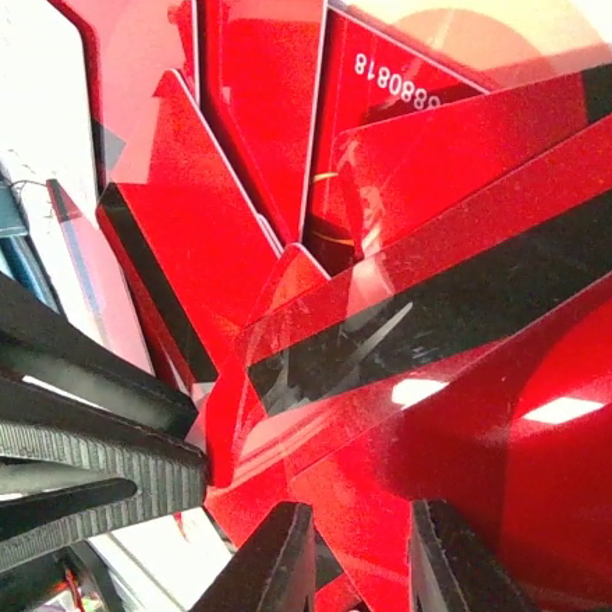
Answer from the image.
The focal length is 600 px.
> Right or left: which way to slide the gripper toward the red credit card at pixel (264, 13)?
Left
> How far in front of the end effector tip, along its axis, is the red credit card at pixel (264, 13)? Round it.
3 cm
